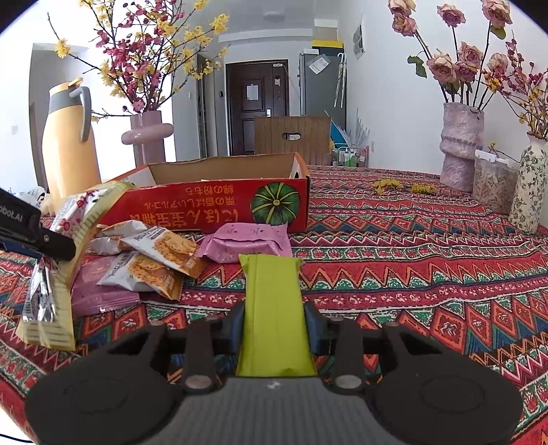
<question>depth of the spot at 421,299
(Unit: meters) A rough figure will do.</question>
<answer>Maybe 0.19 meters.</answer>
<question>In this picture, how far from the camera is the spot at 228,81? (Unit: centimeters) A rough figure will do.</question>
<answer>About 393 centimeters.</answer>
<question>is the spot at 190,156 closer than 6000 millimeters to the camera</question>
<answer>yes</answer>
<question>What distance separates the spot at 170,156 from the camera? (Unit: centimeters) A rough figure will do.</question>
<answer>Roughly 264 centimeters.</answer>
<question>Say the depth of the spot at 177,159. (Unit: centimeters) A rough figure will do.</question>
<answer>269 centimeters from the camera.</answer>
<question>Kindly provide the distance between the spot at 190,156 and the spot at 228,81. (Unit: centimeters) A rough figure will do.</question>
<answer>It comes to 207 centimeters.</answer>
